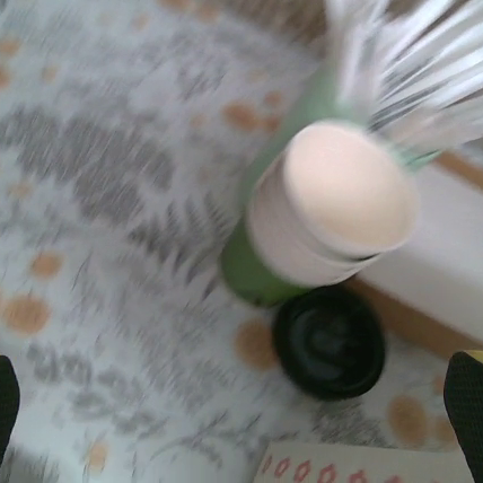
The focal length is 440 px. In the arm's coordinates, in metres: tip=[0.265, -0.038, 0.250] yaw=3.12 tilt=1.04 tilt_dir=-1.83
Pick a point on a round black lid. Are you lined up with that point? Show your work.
Round black lid: pixel (328, 342)
Spot straight below the gripper: (94, 442)
Offset right in the image ≈ 0.174 m
Offset up in the image ≈ 0.075 m
Image right, in the arm's axes = (cos(yaw), sin(yaw)) = (cos(3.12), sin(3.12)) = (-1.000, 0.022)
Image up, in the arm's axes = (-sin(yaw), cos(yaw)) = (-0.022, -1.000)
Move = offset right × image right + offset up × image up = 0.174 × (-1.000, 0.022) + 0.075 × (-0.022, -1.000) = (-0.176, -0.071) m
Target = tip + move = (0.265, -0.038) + (-0.176, -0.071) = (0.089, -0.109) m
Distance to move = √((-0.176)² + (-0.071)²) = 0.190 m
Lined up (within 0.02 m)? 0.190 ≥ 0.02, so no
